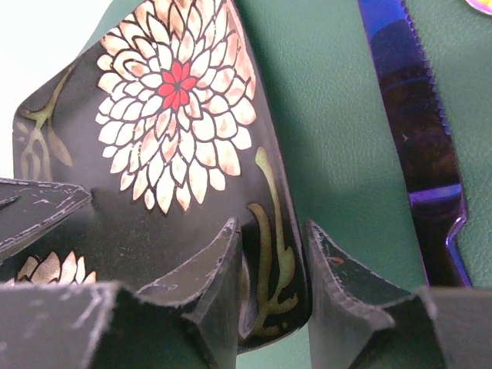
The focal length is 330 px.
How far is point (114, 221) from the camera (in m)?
0.186
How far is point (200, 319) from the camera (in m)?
0.053
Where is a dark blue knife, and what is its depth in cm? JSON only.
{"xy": [404, 76], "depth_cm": 12.4}
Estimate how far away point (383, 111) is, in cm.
13.2
